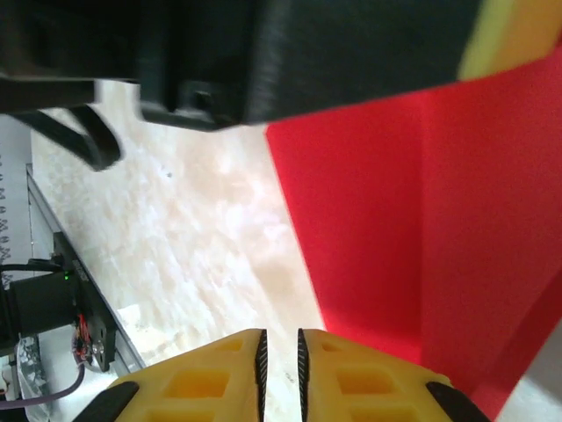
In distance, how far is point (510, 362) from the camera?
0.297ft

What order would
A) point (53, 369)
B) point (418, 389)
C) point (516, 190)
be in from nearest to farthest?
1. point (418, 389)
2. point (516, 190)
3. point (53, 369)

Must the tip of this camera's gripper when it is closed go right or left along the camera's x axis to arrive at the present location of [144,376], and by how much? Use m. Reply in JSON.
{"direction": "left", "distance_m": 0.027}

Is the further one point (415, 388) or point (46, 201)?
point (46, 201)

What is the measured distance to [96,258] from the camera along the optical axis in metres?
0.35

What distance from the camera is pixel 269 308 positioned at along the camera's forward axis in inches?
6.43

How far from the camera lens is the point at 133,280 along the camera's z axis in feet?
0.94

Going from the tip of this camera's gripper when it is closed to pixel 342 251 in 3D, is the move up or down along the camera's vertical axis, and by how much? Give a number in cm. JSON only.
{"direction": "up", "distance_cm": 2.2}

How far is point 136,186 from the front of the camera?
25.8 cm

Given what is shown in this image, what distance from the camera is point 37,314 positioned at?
0.35 m

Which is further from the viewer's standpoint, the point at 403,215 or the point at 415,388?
the point at 403,215

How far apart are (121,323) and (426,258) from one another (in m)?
0.31

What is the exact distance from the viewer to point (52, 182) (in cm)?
45.8

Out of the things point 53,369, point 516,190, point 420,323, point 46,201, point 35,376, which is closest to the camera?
point 516,190

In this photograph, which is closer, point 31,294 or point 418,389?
point 418,389

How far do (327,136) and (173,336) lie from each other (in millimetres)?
189

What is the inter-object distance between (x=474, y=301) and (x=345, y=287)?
4.5 centimetres

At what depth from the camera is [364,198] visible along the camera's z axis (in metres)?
0.12

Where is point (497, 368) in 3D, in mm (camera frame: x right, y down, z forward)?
(58, 42, 92)

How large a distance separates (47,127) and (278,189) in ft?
0.28

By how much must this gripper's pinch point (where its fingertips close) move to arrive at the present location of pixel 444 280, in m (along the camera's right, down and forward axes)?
(0.047, -0.016, 0.006)

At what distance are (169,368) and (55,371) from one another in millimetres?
731

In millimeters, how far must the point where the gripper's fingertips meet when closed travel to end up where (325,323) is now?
48

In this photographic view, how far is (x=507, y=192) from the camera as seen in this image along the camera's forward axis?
0.283ft

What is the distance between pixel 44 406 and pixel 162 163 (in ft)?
2.46

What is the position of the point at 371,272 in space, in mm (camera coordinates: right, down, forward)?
(31, 20, 119)

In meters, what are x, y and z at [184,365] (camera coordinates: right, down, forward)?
(-0.020, 0.031, 0.071)
